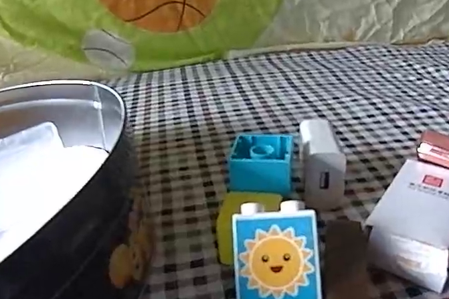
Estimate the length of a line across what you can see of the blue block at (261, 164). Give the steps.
Actual size ≈ 3.2 cm
Edge pixels: (228, 164), (291, 165)
Size in the image = √((291 − 228)² + (165 − 164)²) = 63 px
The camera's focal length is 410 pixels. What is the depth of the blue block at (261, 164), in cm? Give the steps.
Distance = focal length × actual size / size in the image = 410 × 3.2 / 63 = 20.8 cm
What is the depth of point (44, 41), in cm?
41.0
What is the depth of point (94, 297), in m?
0.15
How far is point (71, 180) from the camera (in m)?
0.26
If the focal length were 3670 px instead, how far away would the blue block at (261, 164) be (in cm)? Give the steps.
Distance = focal length × actual size / size in the image = 3670 × 3.2 / 63 = 186.4 cm
